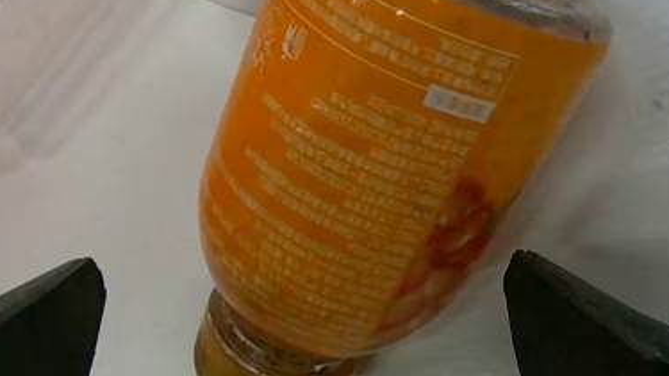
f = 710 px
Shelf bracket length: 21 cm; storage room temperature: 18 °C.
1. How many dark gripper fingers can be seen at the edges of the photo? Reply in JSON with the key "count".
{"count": 2}
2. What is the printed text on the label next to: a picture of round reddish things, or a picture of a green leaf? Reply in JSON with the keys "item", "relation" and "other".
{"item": "printed text", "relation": "next to", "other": "picture of round reddish things"}
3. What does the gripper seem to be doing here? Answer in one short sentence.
It seems to be reaching to pick up a bottle.
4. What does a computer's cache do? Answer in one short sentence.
It keeps often-used data close at hand so it can be reached faster.
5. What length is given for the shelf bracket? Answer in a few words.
21 cm.
